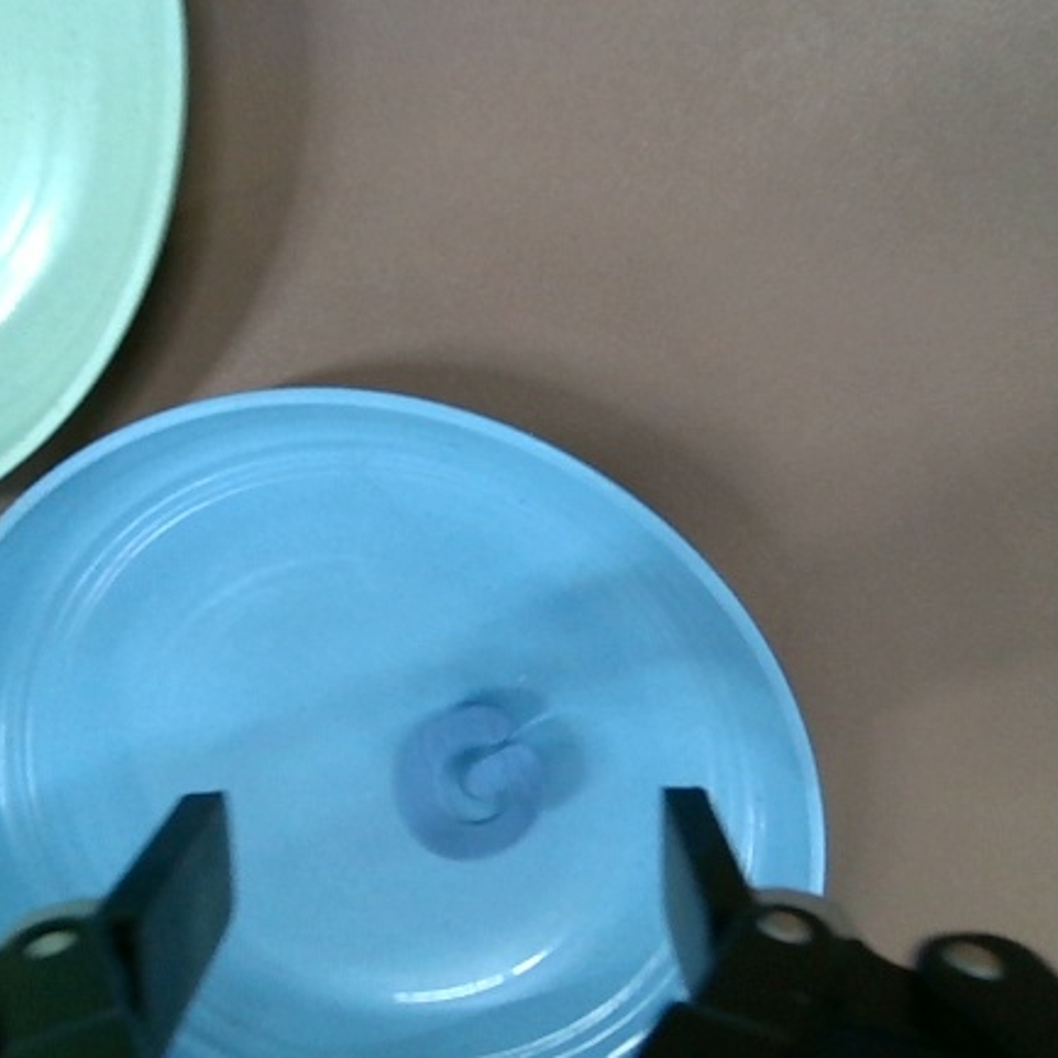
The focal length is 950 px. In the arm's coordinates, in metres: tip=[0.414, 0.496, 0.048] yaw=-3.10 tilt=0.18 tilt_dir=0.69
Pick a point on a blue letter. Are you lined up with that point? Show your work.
Blue letter: pixel (482, 770)
Where the gripper would land: (492, 686)
Gap right in the picture ≈ -0.002 m
Gap up in the picture ≈ -0.021 m
Picture right, in the arm's axes = (cos(yaw), sin(yaw)) = (cos(-3.10), sin(-3.10)) = (-0.999, -0.042)
Picture up, in the arm's axes = (-sin(yaw), cos(yaw)) = (0.042, -0.999)
Move = gap right × picture right + gap up × picture up = -0.002 × (-0.999, -0.042) + (-0.021) × (0.042, -0.999) = (0.001, 0.021) m
Target = tip + move = (0.414, 0.496) + (0.001, 0.021) = (0.415, 0.517) m
Length of the move = √(0.001² + 0.021²) = 0.021 m
Lined up (within 0.02 m)? 0.021 ≥ 0.02, so no
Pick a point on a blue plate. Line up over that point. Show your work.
Blue plate: pixel (208, 621)
Where the gripper would land: (492, 686)
Gap right in the picture ≈ -0.068 m
Gap up in the picture ≈ 0.013 m
Picture right, in the arm's axes = (cos(yaw), sin(yaw)) = (cos(-3.10), sin(-3.10)) = (-0.999, -0.042)
Picture up, in the arm's axes = (-sin(yaw), cos(yaw)) = (0.042, -0.999)
Move = gap right × picture right + gap up × picture up = -0.068 × (-0.999, -0.042) + 0.013 × (0.042, -0.999) = (0.068, -0.010) m
Target = tip + move = (0.414, 0.496) + (0.068, -0.010) = (0.482, 0.486) m
Length of the move = √(0.068² + (-0.010)²) = 0.069 m
Lined up before the move (within 0.02 m)? 0.069 ≥ 0.02, so no
